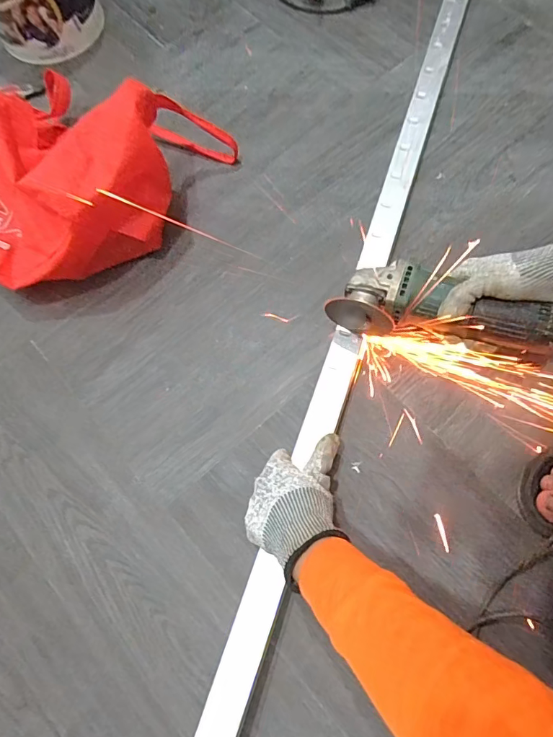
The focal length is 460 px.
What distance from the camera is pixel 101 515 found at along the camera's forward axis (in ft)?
1.83

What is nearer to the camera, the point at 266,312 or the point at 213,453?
the point at 213,453

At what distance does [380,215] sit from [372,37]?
37.7 cm

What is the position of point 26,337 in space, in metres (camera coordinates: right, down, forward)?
(-0.334, -0.035, 0.662)

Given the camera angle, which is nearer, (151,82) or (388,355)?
(388,355)

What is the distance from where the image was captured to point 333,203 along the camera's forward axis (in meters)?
0.69

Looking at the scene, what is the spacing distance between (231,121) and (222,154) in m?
0.07

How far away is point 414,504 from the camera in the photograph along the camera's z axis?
20.51 inches

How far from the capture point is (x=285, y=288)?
2.115 feet

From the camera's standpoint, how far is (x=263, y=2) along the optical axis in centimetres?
86.3

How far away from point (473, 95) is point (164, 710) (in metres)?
0.95

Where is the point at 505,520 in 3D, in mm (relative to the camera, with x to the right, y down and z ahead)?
(271, 181, 499)

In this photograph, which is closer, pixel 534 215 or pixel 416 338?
pixel 416 338

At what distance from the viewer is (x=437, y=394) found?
0.57 metres

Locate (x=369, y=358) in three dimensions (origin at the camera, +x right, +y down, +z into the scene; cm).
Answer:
(12.4, -0.9, 58.1)

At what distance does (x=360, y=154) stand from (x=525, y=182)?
0.25 meters

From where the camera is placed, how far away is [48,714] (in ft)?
1.59

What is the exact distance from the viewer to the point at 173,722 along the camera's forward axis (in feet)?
1.55

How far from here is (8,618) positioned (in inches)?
20.86

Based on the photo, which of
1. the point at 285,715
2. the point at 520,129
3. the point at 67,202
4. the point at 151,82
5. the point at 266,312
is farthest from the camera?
the point at 151,82

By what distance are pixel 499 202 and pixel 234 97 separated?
45.0 centimetres

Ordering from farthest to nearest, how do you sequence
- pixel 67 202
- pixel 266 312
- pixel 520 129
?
1. pixel 520 129
2. pixel 266 312
3. pixel 67 202

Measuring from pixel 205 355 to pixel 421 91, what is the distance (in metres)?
0.53
